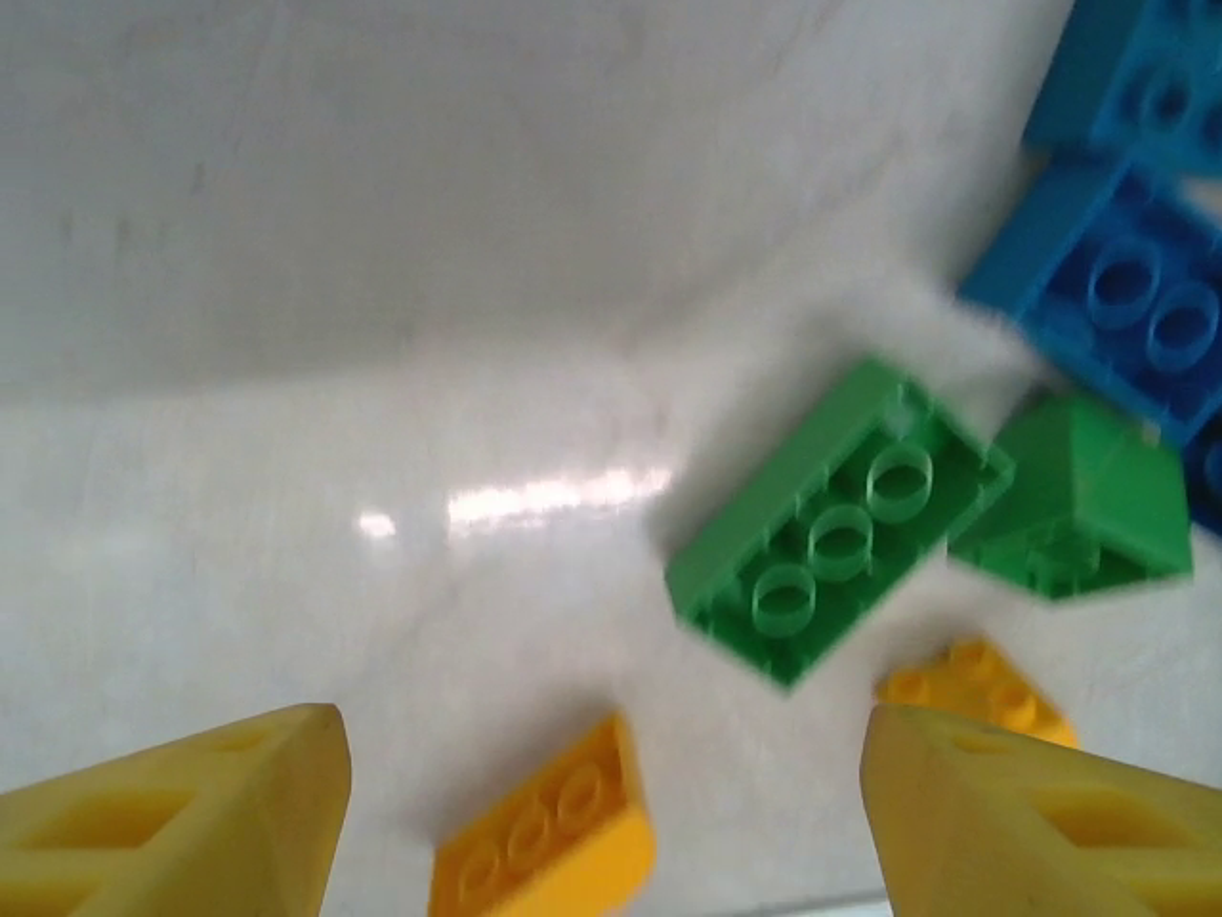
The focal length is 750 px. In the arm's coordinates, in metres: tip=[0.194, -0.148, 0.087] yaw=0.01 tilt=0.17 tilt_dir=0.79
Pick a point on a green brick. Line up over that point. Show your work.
Green brick: at (837, 520)
Going straight down, the gripper lands at: (563, 515)
Error right in the image ≈ 0.052 m
Error up in the image ≈ 0.004 m
Image right, in the arm's axes = (cos(yaw), sin(yaw)) = (cos(0.01), sin(0.01)) = (1.000, 0.010)
Image up, in the arm's axes = (-sin(yaw), cos(yaw)) = (-0.010, 1.000)
Move = error right × image right + error up × image up = 0.052 × (1.000, 0.010) + 0.004 × (-0.010, 1.000) = (0.052, 0.005) m
Target = tip + move = (0.194, -0.148) + (0.052, 0.005) = (0.246, -0.143) m
Length of the move = √(0.052² + 0.005²) = 0.052 m
Lined up before moving (within 0.02 m)? 0.052 ≥ 0.02, so no
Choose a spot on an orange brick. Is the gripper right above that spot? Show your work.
Orange brick: at (543, 841)
Going straight down, the gripper lands at: (563, 515)
Error right in the image ≈ -0.009 m
Error up in the image ≈ -0.071 m
Image right, in the arm's axes = (cos(yaw), sin(yaw)) = (cos(0.01), sin(0.01)) = (1.000, 0.010)
Image up, in the arm's axes = (-sin(yaw), cos(yaw)) = (-0.010, 1.000)
Move = error right × image right + error up × image up = -0.009 × (1.000, 0.010) + (-0.071) × (-0.010, 1.000) = (-0.008, -0.071) m
Target = tip + move = (0.194, -0.148) + (-0.008, -0.071) = (0.186, -0.219) m
Length of the move = √((-0.008)² + (-0.071)²) = 0.071 m
Lined up (within 0.02 m)? 0.071 ≥ 0.02, so no
